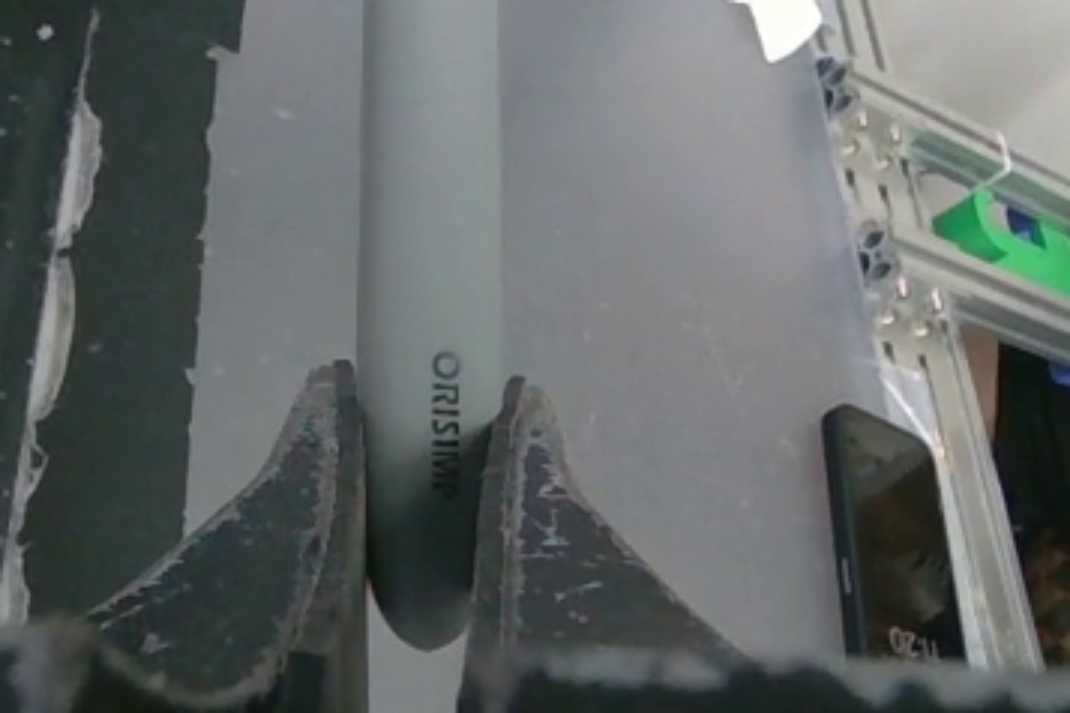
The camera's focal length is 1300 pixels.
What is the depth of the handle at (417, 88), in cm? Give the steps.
Actual size: about 1.4 cm
Endpoints: (364, 88), (499, 88)
Apparent size = 499 - 364 = 135 px
Depth = focal length * actual size / apparent size = 1300 * 1.4 / 135 = 13.5 cm
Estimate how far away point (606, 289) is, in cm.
60.1
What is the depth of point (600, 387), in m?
0.569
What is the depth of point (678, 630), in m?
0.078
